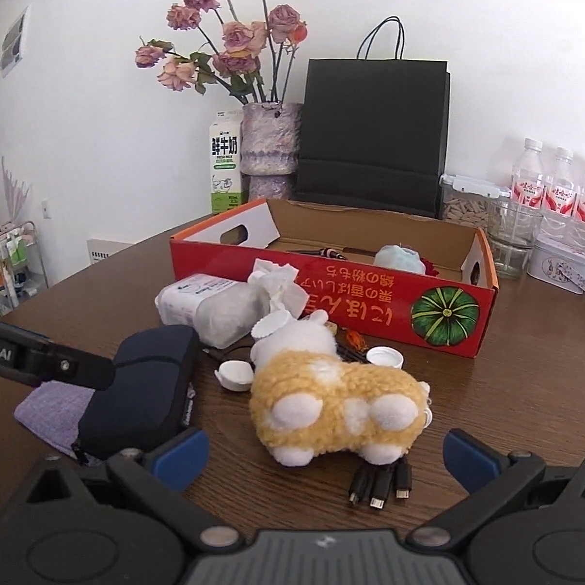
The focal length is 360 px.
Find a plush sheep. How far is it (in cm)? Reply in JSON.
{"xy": [334, 397], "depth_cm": 19.0}
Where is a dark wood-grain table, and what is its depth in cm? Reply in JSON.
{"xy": [543, 397], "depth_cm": 27.0}
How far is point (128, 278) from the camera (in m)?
0.441
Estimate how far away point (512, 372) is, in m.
0.297
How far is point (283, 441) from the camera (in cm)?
19.0
